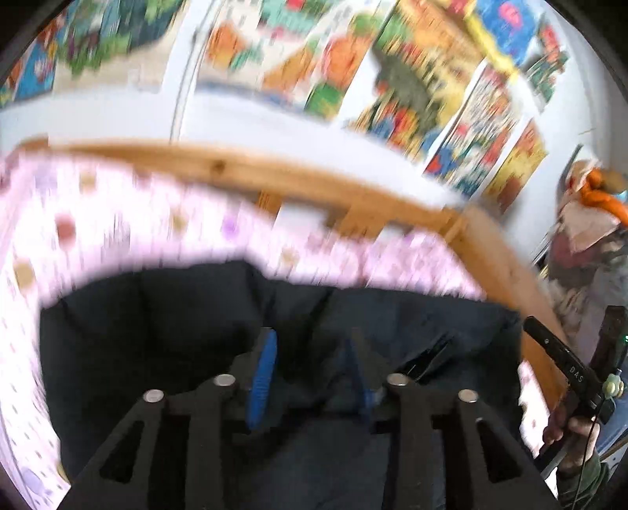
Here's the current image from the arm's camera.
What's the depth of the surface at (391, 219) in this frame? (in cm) 53.8
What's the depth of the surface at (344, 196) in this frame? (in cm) 45.8
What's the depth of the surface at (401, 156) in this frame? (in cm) 48.3
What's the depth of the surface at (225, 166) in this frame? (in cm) 35.2
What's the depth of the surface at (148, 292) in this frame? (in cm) 11.9
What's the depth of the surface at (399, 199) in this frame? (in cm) 49.9
